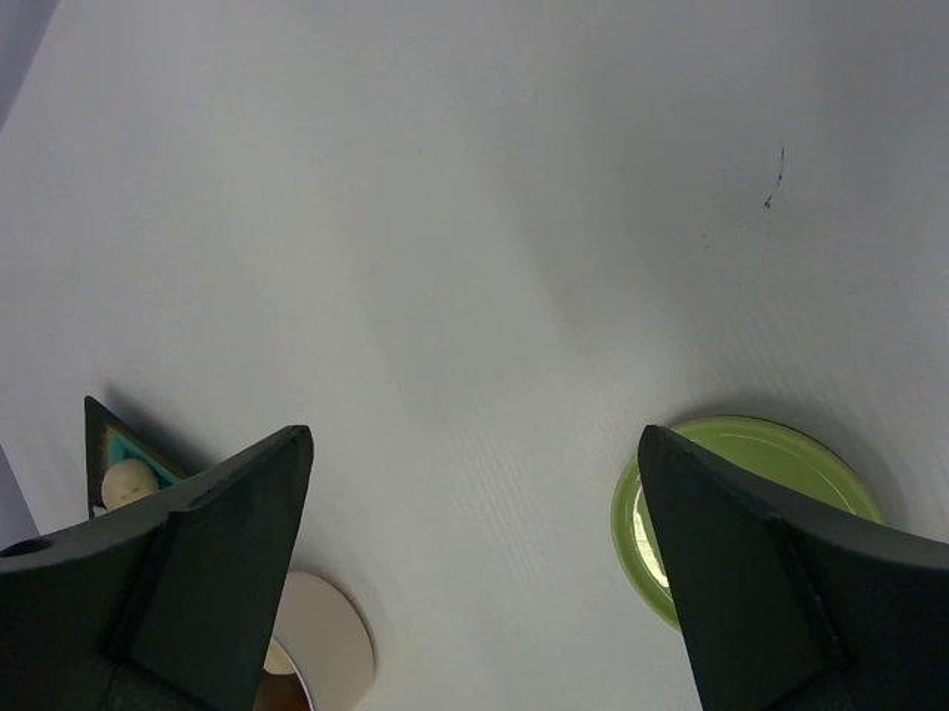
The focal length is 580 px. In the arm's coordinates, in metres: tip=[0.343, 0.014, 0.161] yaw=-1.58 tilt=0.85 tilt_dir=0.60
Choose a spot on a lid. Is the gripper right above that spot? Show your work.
Lid: at (776, 452)
Spot straight below the gripper: (649, 346)
Gap right in the picture ~ 0.058 m
Gap up in the picture ~ -0.038 m
Picture right, in the arm's axes = (cos(yaw), sin(yaw)) = (cos(-1.58), sin(-1.58)) = (-0.009, -1.000)
Picture up, in the arm's axes = (-sin(yaw), cos(yaw)) = (1.000, -0.009)
Move = gap right * picture right + gap up * picture up = 0.058 * (-0.009, -1.000) + (-0.038) * (1.000, -0.009) = (-0.039, -0.058) m
Target = tip + move = (0.343, 0.014) + (-0.039, -0.058) = (0.304, -0.044) m
Distance to move = sqrt((-0.039)**2 + (-0.058)**2) = 0.070 m
Lined up (within 0.02 m)? 0.070 >= 0.02, so no
